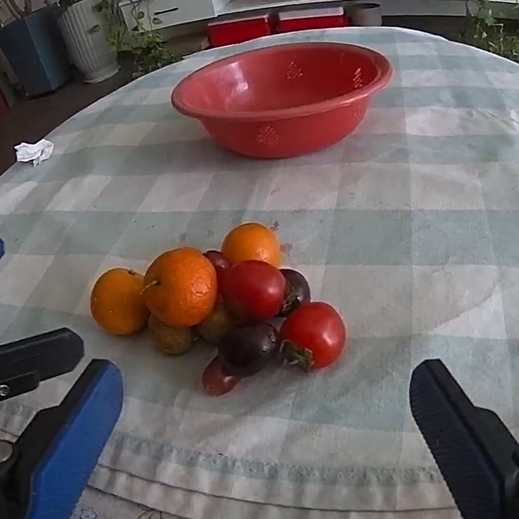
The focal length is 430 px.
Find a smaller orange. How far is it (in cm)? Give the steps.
Pixel: (252, 241)
Edges: (222, 241), (280, 246)
Apparent size = √((280 − 222)² + (246 − 241)²) = 58 px
Actual size ≈ 3.3 cm
Distance = focal length × actual size ÷ apparent size = 430 × 3.3 ÷ 58 = 24.5 cm
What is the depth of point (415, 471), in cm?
15.7
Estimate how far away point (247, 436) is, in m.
0.186
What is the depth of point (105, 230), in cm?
33.5
